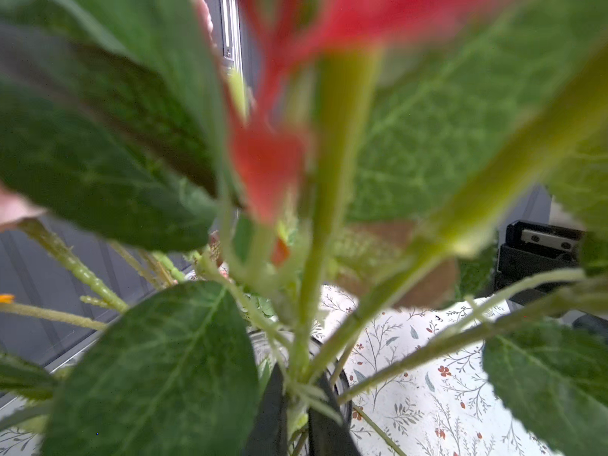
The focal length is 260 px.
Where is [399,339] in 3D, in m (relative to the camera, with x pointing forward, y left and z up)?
(0.469, -0.173, -0.189)

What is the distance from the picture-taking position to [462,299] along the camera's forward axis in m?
0.088

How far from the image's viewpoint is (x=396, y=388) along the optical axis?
38.9cm

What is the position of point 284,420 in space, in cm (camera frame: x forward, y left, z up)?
(7.3, 0.6, -5.2)

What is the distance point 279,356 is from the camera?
0.106 meters

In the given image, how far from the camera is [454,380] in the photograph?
0.404 metres

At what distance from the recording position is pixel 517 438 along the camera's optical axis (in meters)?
0.336

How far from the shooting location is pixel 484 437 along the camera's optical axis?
33.6 cm

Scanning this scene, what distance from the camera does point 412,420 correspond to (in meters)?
0.350

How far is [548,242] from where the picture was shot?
0.741ft

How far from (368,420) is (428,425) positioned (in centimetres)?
8.4

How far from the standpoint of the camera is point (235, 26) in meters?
0.649

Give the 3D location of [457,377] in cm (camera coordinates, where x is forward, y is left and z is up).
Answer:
(40.7, -24.0, -22.0)
